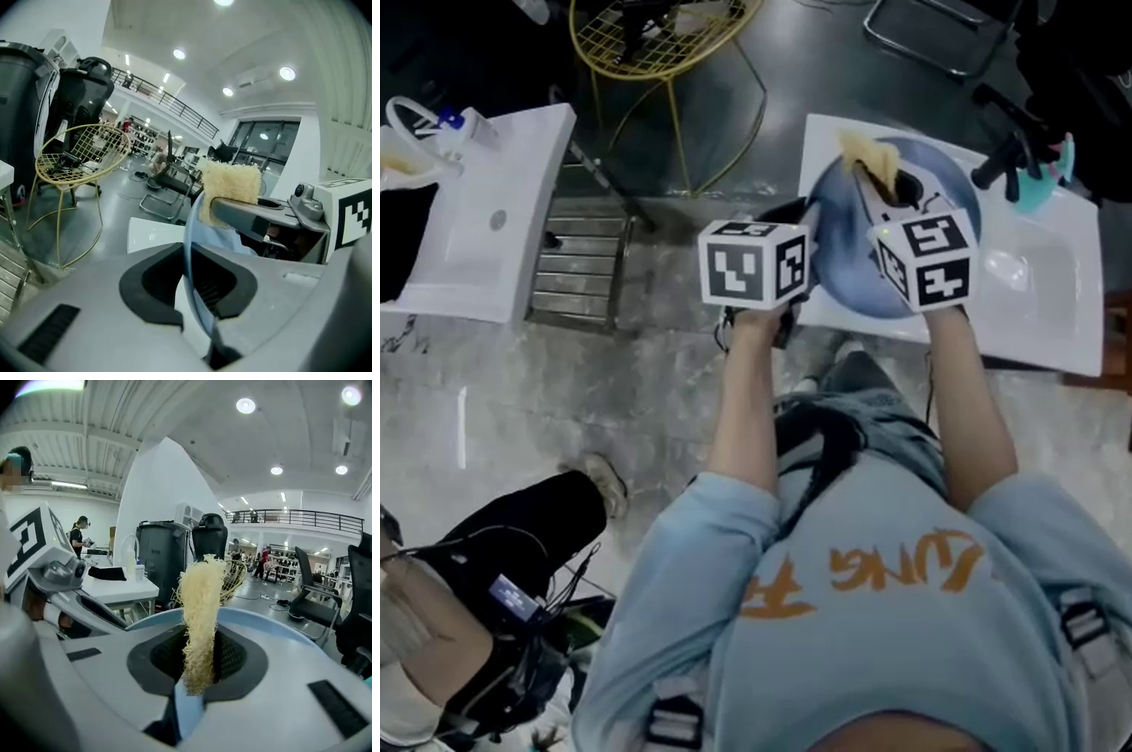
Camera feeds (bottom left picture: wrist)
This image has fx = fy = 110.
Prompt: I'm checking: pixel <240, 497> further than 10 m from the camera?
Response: No

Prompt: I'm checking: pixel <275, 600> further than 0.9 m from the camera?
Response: Yes

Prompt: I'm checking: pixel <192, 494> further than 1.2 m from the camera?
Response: Yes

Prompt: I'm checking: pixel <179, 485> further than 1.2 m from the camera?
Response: Yes

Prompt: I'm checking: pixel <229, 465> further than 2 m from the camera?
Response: Yes

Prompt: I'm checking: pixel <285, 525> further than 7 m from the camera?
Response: No

